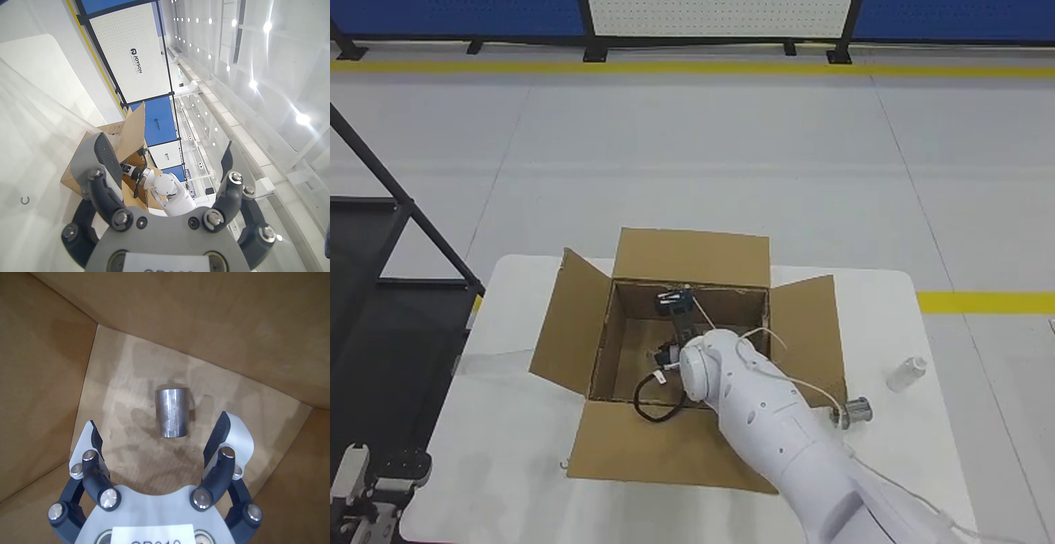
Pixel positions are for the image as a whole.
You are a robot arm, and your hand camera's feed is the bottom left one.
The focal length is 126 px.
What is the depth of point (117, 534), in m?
0.05
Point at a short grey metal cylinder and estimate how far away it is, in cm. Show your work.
Pixel: (172, 412)
Edge pixels: (172, 388), (173, 437)
Size in the image = √((173 − 172)² + (437 − 388)²) = 49 px
Real size ≈ 5.3 cm
Depth = focal length × real size / size in the image = 126 × 5.3 / 49 = 13.6 cm
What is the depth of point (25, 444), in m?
0.12
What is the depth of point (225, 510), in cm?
17.8
